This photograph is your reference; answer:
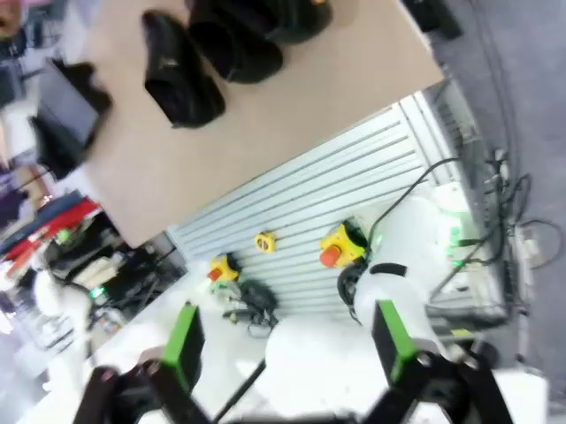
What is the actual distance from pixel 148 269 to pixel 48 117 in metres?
2.580

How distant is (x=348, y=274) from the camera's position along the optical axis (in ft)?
2.539

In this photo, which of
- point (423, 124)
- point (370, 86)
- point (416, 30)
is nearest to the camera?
point (416, 30)

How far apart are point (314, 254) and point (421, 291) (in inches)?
16.55

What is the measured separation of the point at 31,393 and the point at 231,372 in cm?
559.1

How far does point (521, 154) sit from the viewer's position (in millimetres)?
1032

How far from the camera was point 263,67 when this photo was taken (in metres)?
0.421

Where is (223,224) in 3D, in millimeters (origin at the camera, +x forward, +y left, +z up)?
(999, 189, -19)

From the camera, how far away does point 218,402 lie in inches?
52.20

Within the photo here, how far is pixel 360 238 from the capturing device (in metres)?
0.719

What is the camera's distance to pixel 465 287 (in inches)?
24.74

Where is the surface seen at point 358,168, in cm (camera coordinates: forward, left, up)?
(63.8, -15.3, 10.3)

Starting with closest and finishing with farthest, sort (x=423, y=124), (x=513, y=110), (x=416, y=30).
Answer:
1. (x=416, y=30)
2. (x=423, y=124)
3. (x=513, y=110)

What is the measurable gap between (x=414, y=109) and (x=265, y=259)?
624mm

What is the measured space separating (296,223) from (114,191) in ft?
2.139

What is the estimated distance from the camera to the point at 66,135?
83.5 centimetres

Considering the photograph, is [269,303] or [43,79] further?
[269,303]

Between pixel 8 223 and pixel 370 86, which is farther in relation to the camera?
pixel 8 223

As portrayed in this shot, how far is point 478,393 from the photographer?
3.00 inches

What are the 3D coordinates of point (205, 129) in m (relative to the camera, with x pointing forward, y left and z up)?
(0.618, 0.157, 0.180)

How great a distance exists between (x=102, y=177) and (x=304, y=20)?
0.953 metres

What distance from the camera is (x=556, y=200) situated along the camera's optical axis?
101.1 cm

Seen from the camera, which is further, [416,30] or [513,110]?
[513,110]
